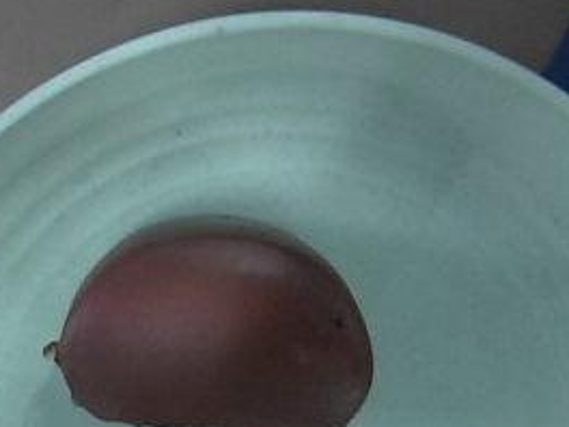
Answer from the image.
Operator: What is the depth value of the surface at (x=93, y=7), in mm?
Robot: 224 mm
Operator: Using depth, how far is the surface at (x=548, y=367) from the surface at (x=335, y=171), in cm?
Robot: 7 cm
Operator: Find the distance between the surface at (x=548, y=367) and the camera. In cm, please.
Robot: 24 cm
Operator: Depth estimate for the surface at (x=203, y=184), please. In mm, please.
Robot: 226 mm
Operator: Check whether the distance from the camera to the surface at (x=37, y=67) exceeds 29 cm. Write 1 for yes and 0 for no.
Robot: 0
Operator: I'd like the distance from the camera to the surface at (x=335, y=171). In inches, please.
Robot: 9 in
